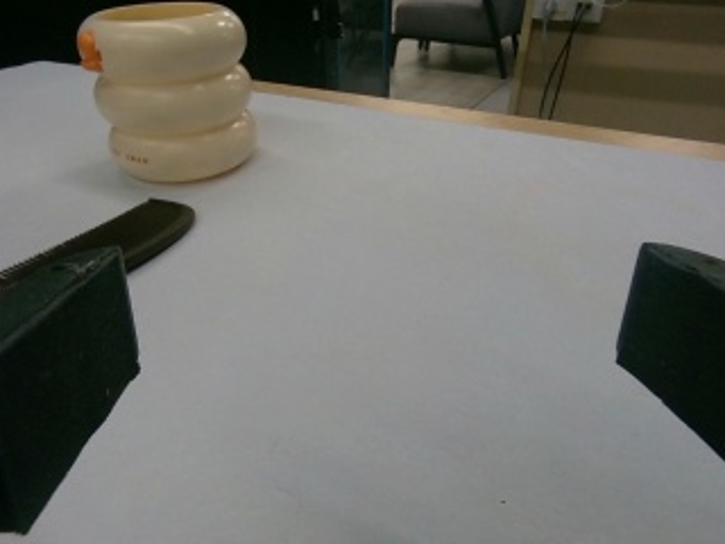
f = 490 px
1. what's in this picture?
a robot gripper's two dark fingers are over a white tabletop with a dark comb and a cream, ring-shaped container on it.
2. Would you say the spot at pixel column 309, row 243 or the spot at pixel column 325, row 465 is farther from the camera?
The spot at pixel column 309, row 243.
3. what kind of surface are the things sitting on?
they're on a flat white tabletop with a light wood-coloured edge.
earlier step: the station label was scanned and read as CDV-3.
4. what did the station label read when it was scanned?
the station label read CDV-3.
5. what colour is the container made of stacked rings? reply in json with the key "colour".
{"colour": "cream"}
